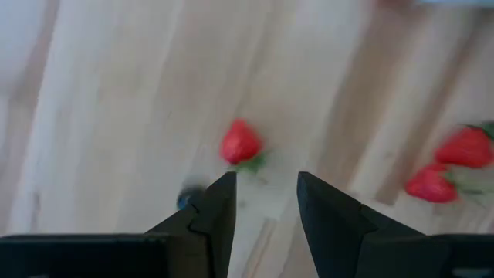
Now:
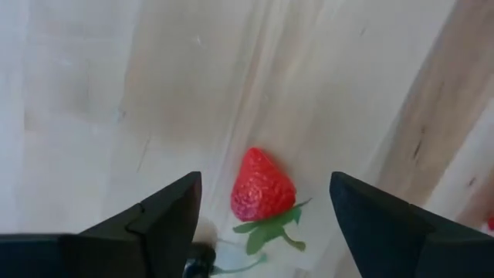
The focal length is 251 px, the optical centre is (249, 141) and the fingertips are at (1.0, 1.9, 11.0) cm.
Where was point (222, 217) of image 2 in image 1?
[212, 161]
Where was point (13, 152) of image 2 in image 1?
[86, 115]
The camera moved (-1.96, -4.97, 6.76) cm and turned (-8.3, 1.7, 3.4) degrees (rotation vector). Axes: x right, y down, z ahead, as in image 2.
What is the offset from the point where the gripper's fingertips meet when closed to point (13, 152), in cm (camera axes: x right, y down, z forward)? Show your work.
In image 1: (86, 115)
Lens distortion: small
With the camera's turn undone = (86, 115) rotated by (8.3, -1.7, -3.4) degrees = (69, 87)
Disparity in y = 87 - 152 = -65 px
Pixels from centre = 87 - 141 = -54 px
Depth = (focal length × move down - pixels from centre × move ahead) / disparity = (251 × (-4.97) - (-54) × 6.76) / (-65) = (-1247.47 - (-365.04)) / (-65) = -882.43 / (-65) = 13.6 cm
Right of the camera ≈ -13.0 cm
Down from the camera ≈ 0.6 cm
From the fingertips = (right, down, depth) - fingertips = (-13.0, 0.6, 13.6) - (1.0, 1.9, 11.0) = (-14.0, -1.3, 2.6) cm
If I closed now, would that point be between the fingertips? no
